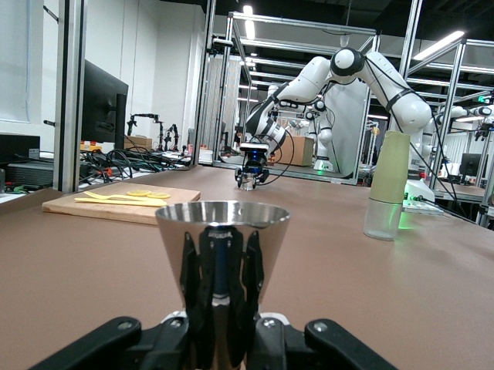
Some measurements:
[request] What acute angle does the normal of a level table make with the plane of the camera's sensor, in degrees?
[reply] 8°.
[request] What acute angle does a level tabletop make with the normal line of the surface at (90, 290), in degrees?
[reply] 90°.
